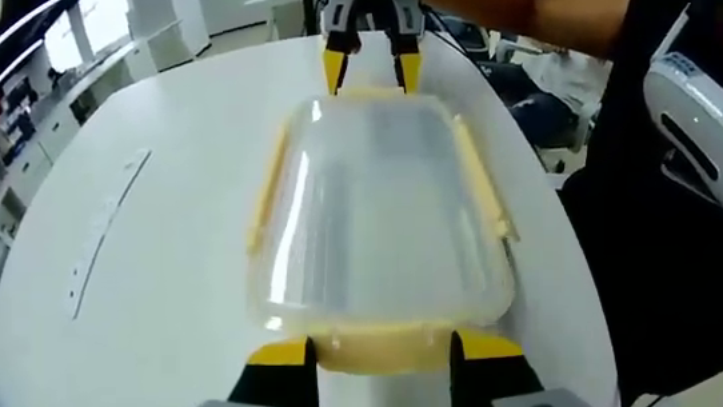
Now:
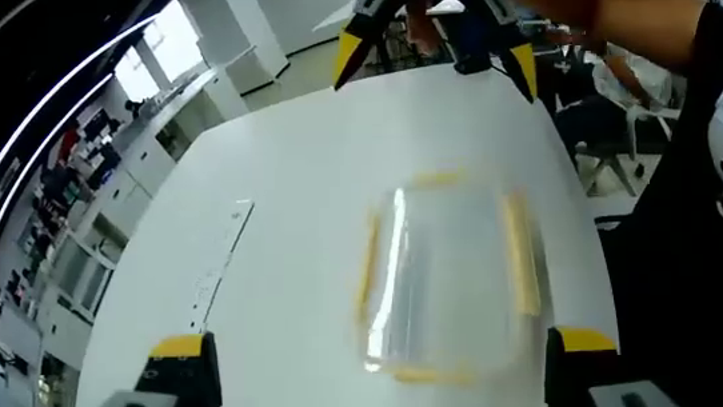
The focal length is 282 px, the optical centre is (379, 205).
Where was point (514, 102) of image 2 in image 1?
[445, 63]
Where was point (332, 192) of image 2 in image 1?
[236, 134]
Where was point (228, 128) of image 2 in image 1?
[137, 88]
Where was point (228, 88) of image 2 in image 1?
[147, 61]
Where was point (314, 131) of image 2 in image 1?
[225, 81]
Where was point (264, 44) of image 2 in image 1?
[190, 19]
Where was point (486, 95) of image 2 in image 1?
hidden
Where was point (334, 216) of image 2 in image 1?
[235, 158]
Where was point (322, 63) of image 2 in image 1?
[243, 45]
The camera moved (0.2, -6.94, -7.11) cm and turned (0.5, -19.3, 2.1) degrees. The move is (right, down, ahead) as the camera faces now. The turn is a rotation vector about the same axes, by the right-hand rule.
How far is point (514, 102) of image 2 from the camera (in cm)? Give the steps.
Match in image 1: (445, 63)
Lens distortion: too large to triangulate
Estimated depth ≈ 48.5 cm
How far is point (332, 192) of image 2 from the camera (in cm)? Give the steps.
Match in image 1: (236, 134)
Lens distortion: too large to triangulate
Estimated depth ≈ 47.1 cm
